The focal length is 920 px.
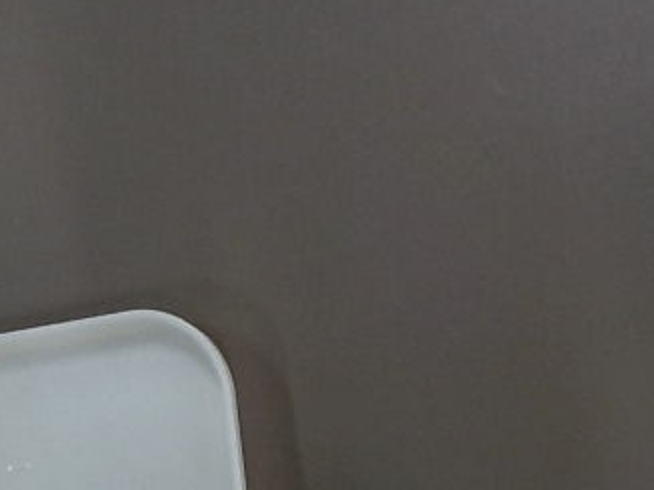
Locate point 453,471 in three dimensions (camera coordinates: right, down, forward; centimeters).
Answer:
(4.3, 7.7, 30.8)

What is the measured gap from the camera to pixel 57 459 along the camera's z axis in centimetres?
34.8

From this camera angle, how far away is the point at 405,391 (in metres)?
0.32

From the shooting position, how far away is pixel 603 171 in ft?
1.00

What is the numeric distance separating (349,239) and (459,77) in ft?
0.23

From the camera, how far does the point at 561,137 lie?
0.31 meters

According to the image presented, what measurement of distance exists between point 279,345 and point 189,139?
8.4 cm

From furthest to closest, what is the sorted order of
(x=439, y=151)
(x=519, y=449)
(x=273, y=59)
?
(x=273, y=59) > (x=439, y=151) > (x=519, y=449)

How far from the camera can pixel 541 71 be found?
31.6cm

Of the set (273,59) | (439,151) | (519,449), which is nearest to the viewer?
(519,449)

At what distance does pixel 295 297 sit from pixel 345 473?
6.4cm

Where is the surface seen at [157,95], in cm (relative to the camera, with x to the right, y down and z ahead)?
(-6.3, -5.6, 35.7)

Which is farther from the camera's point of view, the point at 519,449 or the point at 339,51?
the point at 339,51

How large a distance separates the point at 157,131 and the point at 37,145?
0.162 ft

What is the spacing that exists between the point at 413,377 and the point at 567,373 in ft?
0.17

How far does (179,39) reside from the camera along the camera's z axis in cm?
35.7

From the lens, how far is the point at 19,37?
1.236ft

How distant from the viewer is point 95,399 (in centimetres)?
34.7

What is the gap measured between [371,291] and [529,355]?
5.9 cm

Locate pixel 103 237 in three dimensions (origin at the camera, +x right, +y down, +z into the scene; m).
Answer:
(-0.083, -0.003, 0.356)

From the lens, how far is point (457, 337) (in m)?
0.31

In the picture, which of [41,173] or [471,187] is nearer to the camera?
[471,187]
